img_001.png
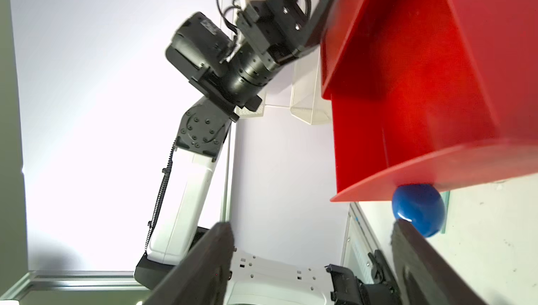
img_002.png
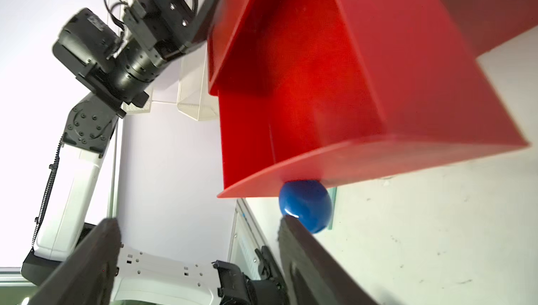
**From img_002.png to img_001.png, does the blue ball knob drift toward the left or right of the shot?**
right

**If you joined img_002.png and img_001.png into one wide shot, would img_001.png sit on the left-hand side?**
yes

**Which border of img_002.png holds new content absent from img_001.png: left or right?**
right

